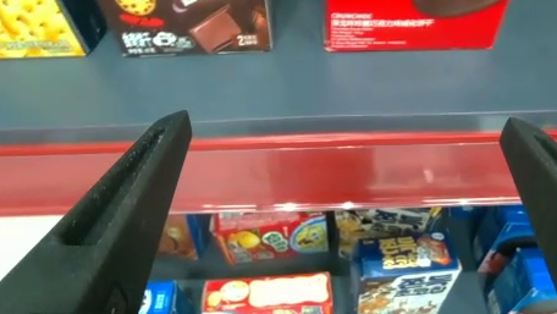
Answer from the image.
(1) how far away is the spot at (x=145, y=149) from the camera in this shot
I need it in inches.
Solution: I'd say 4.3 in.
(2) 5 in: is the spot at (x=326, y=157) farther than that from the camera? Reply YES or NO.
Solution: YES.
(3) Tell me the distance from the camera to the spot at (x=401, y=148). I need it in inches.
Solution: Looks like 7.8 in.
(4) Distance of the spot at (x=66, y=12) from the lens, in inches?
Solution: Its depth is about 9.6 in.
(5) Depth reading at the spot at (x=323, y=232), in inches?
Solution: 22.3 in from the camera.
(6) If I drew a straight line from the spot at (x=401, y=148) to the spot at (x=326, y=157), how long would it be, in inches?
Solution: ~1.5 in
